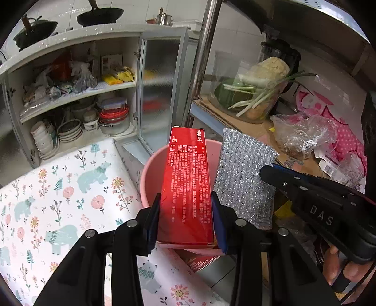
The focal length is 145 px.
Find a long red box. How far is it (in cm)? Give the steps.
Pixel: (187, 183)
Edges: (161, 185), (211, 189)
Size in pixels = √((211 − 161)² + (189 − 185)²) = 50 px
Physical size ≈ 4.1 cm
Distance = focal length × physical size / size in pixels = 145 × 4.1 / 50 = 11.9 cm
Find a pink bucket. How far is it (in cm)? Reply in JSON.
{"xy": [150, 169], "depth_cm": 22.7}
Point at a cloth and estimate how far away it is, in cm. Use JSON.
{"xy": [244, 179], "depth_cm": 16.9}
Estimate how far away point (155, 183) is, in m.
0.233
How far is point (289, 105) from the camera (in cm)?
46.5
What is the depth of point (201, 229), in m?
0.094
